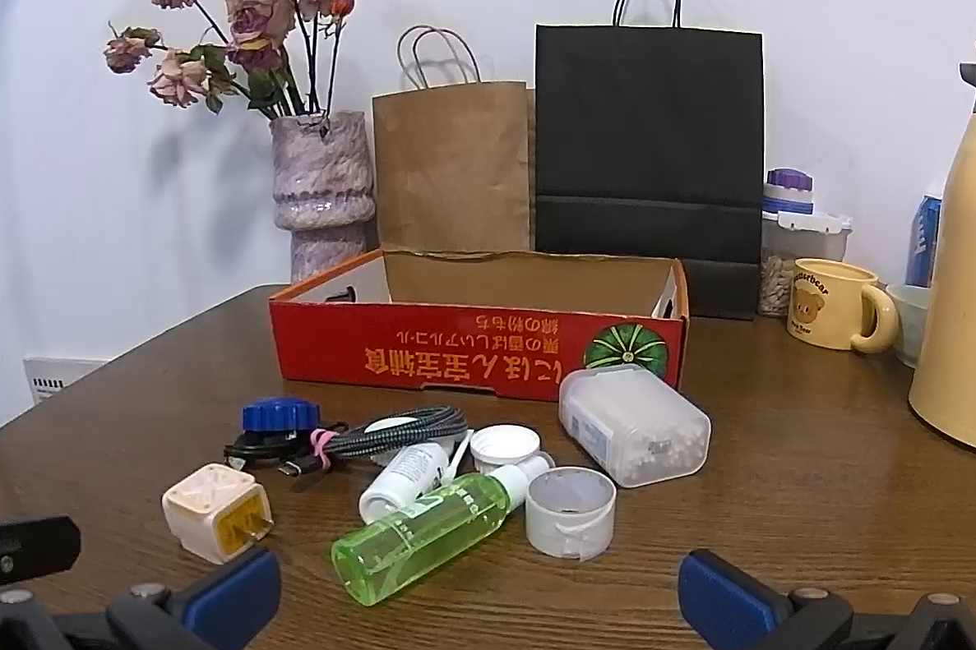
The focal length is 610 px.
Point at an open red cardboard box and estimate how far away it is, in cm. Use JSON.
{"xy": [481, 351], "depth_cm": 44.8}
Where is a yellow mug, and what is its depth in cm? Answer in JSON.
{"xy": [834, 306], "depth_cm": 53.8}
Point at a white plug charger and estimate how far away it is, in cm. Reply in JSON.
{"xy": [218, 511], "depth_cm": 27.5}
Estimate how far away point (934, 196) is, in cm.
61.9
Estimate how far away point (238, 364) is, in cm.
56.1
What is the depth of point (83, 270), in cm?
100.2
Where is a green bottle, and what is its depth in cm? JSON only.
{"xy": [423, 536], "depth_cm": 26.6}
